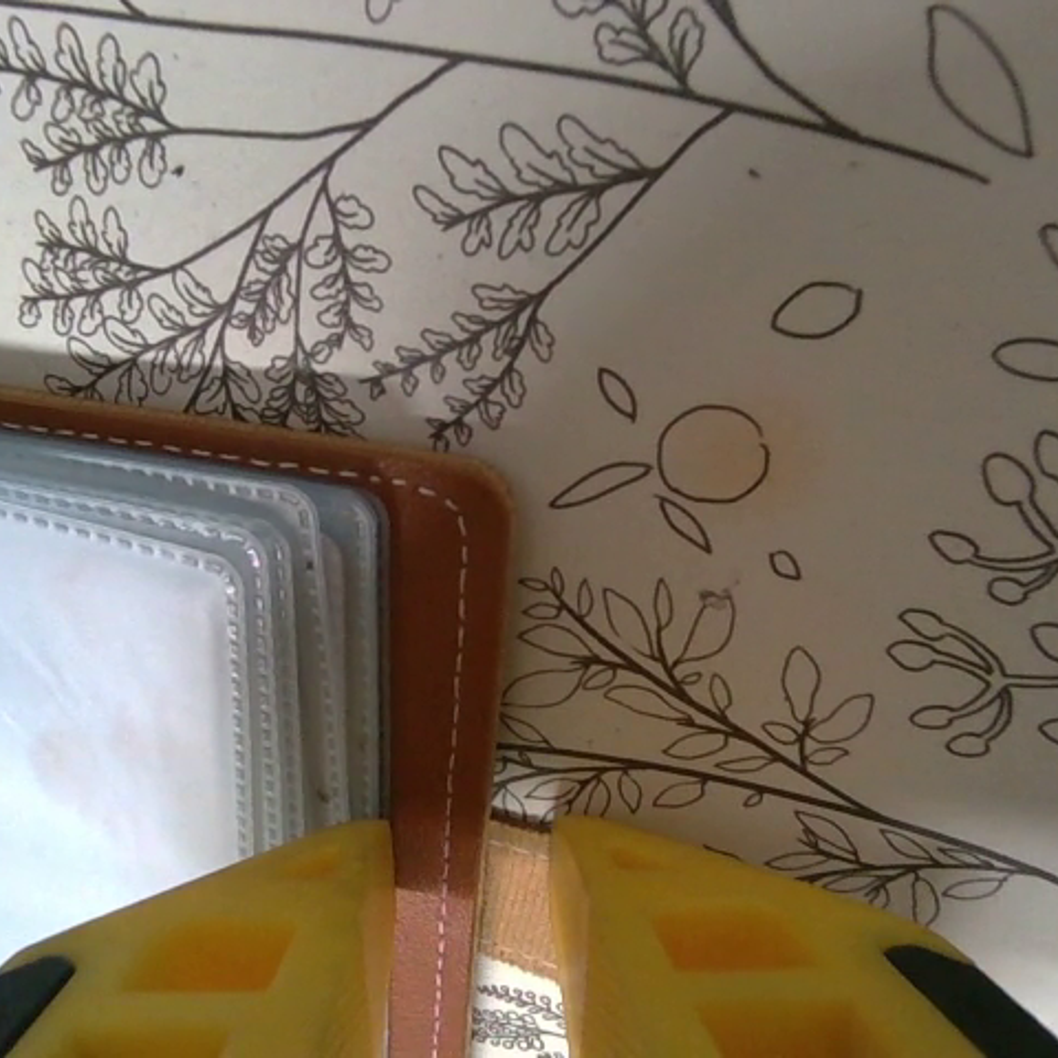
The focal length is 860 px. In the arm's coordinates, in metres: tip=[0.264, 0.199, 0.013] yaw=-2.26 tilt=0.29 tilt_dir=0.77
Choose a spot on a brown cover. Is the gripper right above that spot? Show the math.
Brown cover: pixel (448, 508)
Where the gripper would land: (473, 856)
Offset right in the image ≈ -0.002 m
Offset up in the image ≈ 0.041 m
Image right, in the arm's axes = (cos(yaw), sin(yaw)) = (cos(-2.26), sin(-2.26)) = (-0.636, -0.772)
Image up, in the arm's axes = (-sin(yaw), cos(yaw)) = (0.772, -0.636)
Move = offset right × image right + offset up × image up = -0.002 × (-0.636, -0.772) + 0.041 × (0.772, -0.636) = (0.033, -0.025) m
New position = tip + move = (0.264, 0.199) + (0.033, -0.025) = (0.297, 0.174) m
Length of the move = √(0.033² + (-0.025)²) = 0.041 m
Lined up (within 0.02 m)? 0.041 ≥ 0.02, so no
